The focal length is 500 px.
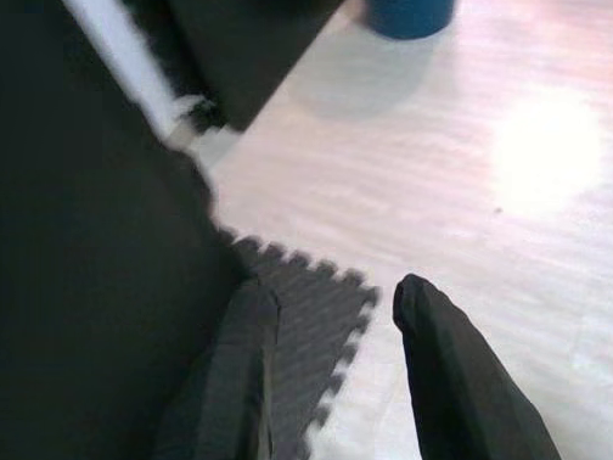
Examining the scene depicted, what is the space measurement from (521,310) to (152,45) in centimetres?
79.8

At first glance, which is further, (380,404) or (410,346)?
(380,404)

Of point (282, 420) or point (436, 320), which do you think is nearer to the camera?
point (436, 320)

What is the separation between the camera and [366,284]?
0.867m

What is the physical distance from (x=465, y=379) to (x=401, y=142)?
3.136ft

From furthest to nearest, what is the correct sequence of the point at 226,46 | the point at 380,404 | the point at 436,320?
the point at 226,46, the point at 380,404, the point at 436,320

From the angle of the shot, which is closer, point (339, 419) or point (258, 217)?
point (339, 419)

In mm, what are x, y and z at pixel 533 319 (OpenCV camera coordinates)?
(356, 141, 785)

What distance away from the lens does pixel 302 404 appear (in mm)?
782

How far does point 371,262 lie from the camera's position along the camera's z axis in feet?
2.910

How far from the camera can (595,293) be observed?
0.775 meters

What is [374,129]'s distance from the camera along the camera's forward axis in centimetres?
102.3

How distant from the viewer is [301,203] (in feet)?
3.174

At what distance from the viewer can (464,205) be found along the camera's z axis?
908 millimetres

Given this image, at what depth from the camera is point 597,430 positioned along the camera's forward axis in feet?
2.238

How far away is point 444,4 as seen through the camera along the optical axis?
107.0 cm

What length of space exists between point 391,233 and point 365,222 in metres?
0.052

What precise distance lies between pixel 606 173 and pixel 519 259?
9.03 inches

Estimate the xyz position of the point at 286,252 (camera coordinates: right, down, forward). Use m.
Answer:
(-0.037, 0.042, 0.923)

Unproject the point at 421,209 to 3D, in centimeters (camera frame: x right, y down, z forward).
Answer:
(21.1, -3.7, 91.7)

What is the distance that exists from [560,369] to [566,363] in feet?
0.043

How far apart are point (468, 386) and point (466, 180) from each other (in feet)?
2.962

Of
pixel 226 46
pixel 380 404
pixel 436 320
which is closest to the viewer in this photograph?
pixel 436 320
